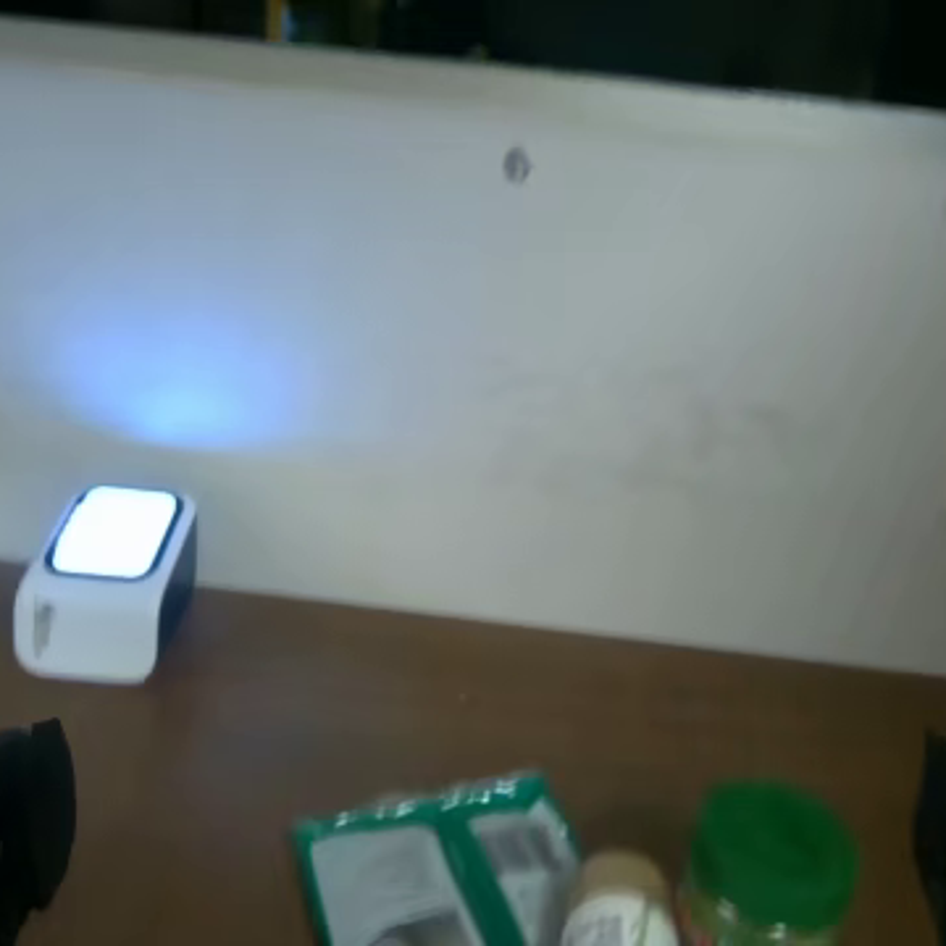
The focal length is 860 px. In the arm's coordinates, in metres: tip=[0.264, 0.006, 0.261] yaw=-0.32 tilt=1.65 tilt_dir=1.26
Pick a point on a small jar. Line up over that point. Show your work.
Small jar: pixel (776, 857)
Going straight down, the gripper lands: below the picture
Gap right in the picture ≈ 0.139 m
Gap up in the picture ≈ 0.196 m
Picture right, in the arm's axes = (cos(yaw), sin(yaw)) = (cos(-0.32), sin(-0.32)) = (0.949, -0.315)
Picture up, in the arm's axes = (-sin(yaw), cos(yaw)) = (0.315, 0.949)
Move = gap right * picture right + gap up * picture up = 0.139 * (0.949, -0.315) + 0.196 * (0.315, 0.949) = (0.194, 0.142) m
Goal = tip + move = (0.264, 0.006) + (0.194, 0.142) = (0.458, 0.148) m
Length of the move = sqrt(0.194^2 + 0.142^2) = 0.240 m
Lined up already (within 0.02 m)? 0.240 >= 0.02, so no
